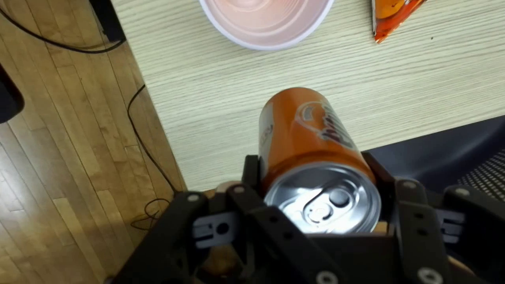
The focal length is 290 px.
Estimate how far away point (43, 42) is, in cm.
94.4
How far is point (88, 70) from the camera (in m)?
1.006
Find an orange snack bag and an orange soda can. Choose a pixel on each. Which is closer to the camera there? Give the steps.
Orange snack bag: at (393, 11), depth ≈ 28.1 cm
Orange soda can: at (318, 178), depth ≈ 12.7 cm
Comparison: 12.7 < 28.1
Answer: orange soda can
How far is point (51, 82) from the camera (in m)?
1.008
